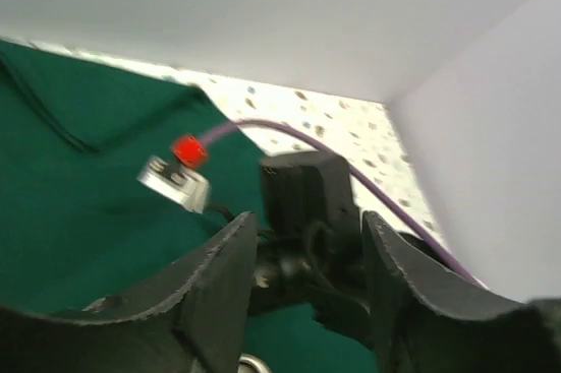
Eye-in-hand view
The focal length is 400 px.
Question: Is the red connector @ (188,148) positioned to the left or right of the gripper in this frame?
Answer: left

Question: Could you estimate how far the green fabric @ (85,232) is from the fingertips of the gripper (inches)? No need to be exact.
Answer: 11 inches

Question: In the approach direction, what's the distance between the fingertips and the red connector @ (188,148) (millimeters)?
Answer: 120 millimeters

